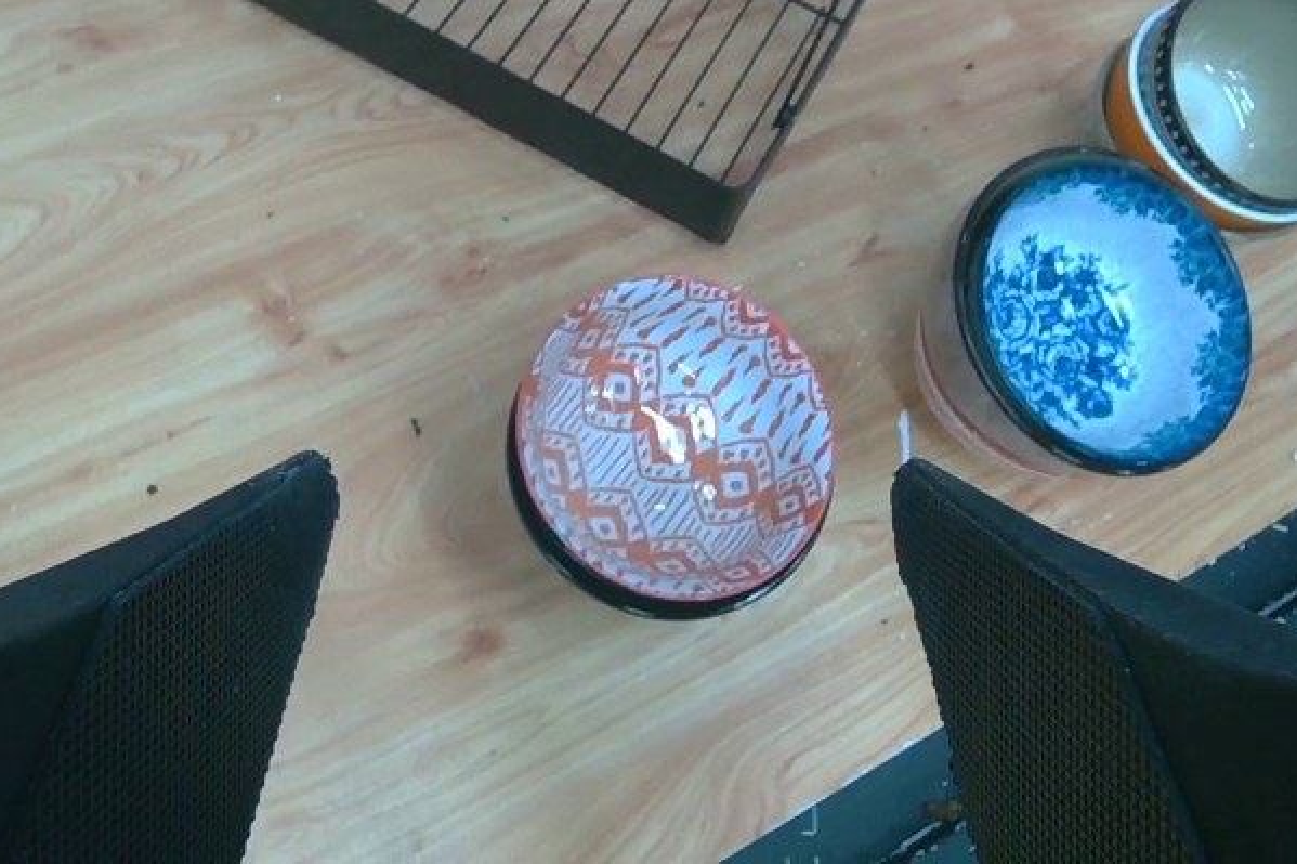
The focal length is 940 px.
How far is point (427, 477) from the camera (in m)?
0.401
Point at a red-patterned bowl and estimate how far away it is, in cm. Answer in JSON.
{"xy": [670, 403], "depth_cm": 37.9}
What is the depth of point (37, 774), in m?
0.075
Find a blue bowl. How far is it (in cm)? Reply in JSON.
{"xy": [1098, 278], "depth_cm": 39.9}
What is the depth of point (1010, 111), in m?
0.511
